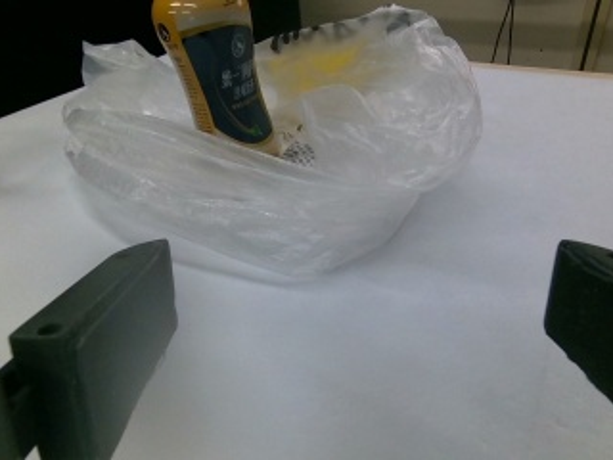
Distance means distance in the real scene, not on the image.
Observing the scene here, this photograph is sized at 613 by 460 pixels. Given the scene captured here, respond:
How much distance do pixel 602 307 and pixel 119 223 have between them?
29.5 cm

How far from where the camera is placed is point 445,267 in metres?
0.22

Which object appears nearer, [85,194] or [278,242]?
[278,242]

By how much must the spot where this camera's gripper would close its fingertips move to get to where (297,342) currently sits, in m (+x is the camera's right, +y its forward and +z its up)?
(-0.017, 0.083, -0.046)

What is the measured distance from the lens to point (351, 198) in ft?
0.73

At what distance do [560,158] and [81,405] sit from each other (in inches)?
12.30

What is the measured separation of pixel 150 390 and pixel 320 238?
11.1 cm

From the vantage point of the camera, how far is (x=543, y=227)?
0.754 feet

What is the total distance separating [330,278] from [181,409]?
0.312 feet

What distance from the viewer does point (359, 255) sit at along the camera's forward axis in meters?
0.24

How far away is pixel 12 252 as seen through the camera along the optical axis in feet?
0.97

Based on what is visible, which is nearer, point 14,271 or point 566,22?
point 14,271

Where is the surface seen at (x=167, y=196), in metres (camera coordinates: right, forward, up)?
(-0.085, 0.258, 0.021)

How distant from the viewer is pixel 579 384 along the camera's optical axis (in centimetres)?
15.7

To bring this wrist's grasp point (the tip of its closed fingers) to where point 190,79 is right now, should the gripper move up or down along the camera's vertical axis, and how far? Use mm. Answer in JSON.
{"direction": "up", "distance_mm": 103}

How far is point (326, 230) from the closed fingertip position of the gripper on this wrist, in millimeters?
117

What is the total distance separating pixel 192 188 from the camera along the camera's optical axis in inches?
9.88

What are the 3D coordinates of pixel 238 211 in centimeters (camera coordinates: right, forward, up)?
(-3.8, 23.8, 1.0)

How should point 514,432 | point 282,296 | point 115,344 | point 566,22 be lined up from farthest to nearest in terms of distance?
point 566,22 → point 282,296 → point 514,432 → point 115,344

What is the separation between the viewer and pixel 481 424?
0.499ft

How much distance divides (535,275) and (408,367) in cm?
8.5

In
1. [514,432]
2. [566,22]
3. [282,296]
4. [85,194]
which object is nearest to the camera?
[514,432]

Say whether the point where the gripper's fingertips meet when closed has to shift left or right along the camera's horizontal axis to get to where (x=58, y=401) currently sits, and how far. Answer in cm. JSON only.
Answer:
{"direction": "left", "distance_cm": 4.8}

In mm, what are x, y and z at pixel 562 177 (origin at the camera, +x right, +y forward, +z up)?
(167, 264, 34)

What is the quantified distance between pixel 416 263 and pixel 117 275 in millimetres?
174

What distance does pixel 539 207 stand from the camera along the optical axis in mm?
243

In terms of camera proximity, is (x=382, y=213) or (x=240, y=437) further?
(x=382, y=213)
